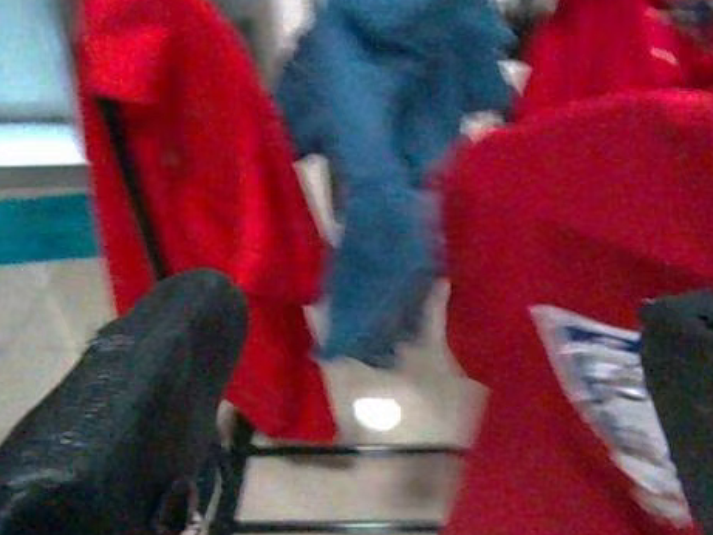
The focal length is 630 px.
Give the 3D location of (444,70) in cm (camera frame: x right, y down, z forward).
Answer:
(7.7, -17.2, 54.1)

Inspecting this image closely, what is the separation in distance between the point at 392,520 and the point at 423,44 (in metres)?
0.720

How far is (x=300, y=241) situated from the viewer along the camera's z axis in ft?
2.060

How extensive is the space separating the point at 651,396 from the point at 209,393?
6.5 cm

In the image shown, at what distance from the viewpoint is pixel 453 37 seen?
53.1 centimetres

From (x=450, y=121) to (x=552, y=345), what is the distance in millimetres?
255

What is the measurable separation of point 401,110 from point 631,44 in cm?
26.6

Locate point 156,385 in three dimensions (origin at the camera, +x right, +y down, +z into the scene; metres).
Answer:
(-0.022, 0.013, 0.069)

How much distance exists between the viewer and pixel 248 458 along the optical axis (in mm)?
1078

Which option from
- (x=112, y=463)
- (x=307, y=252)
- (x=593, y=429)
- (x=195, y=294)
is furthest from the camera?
(x=307, y=252)

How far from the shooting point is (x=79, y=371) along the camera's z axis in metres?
0.072

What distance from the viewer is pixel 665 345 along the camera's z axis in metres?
0.090

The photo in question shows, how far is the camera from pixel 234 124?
0.572m

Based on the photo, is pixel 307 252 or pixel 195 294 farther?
pixel 307 252

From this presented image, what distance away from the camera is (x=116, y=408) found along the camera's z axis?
6.5 centimetres

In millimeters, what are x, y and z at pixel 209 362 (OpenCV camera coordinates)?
(-19, 13, 84)

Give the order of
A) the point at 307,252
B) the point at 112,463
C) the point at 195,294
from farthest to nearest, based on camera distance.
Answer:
the point at 307,252, the point at 195,294, the point at 112,463

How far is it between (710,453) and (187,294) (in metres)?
0.072

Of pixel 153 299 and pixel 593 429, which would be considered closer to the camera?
pixel 153 299

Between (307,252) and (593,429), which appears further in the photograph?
(307,252)

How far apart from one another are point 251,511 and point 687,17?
0.893 meters

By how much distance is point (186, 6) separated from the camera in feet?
1.748

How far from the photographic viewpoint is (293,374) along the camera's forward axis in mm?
841
